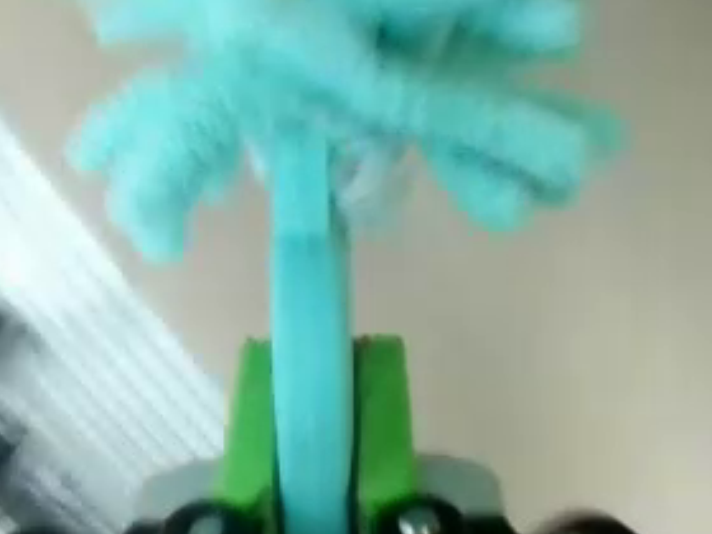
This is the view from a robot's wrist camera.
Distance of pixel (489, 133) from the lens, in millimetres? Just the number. 100
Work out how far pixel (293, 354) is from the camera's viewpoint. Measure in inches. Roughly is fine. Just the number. 4
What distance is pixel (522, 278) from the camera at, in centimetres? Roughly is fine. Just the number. 29
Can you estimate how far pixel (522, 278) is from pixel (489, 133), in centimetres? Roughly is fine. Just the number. 19
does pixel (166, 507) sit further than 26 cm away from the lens No
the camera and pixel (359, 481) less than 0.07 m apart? No
